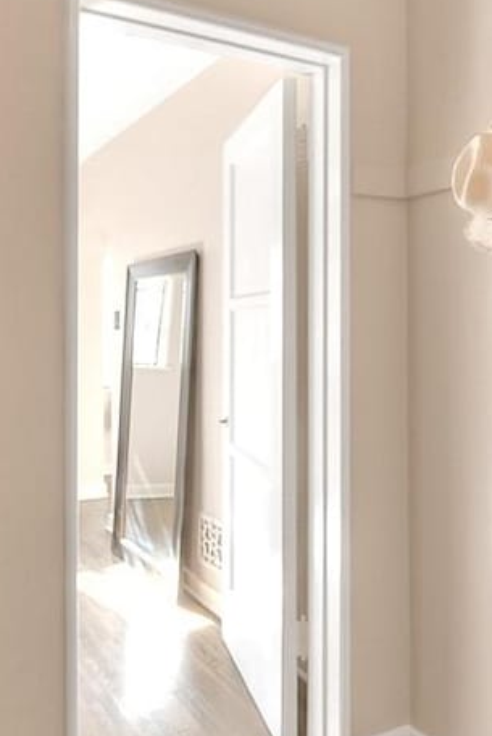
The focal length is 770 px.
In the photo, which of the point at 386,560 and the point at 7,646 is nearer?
the point at 7,646

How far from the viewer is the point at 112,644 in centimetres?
311

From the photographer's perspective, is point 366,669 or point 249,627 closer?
point 366,669

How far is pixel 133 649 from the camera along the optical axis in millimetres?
3065

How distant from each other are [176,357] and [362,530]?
189 centimetres

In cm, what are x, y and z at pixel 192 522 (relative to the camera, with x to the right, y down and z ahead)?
(-27, 77, 376)

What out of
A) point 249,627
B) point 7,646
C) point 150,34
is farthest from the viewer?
point 249,627

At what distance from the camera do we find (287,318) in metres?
2.35

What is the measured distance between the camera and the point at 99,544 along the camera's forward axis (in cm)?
458

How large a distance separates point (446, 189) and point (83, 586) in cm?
268

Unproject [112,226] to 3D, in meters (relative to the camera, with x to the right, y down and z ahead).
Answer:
(-0.90, -0.93, 5.17)

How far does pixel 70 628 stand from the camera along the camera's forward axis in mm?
1690

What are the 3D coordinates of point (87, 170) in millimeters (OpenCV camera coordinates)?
(-1177, -1447, 5730)

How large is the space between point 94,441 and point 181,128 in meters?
3.06

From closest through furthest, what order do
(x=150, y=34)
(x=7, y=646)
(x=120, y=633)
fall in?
(x=7, y=646) → (x=150, y=34) → (x=120, y=633)

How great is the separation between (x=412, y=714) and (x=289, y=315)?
1.26 m

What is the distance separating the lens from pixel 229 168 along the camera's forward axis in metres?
3.07

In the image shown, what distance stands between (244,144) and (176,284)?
1239 millimetres

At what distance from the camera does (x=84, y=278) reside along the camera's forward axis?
6.01 meters

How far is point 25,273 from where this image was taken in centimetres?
166

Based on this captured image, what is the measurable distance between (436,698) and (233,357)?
4.69ft

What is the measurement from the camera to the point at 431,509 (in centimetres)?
223

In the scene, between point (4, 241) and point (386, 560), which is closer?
point (4, 241)
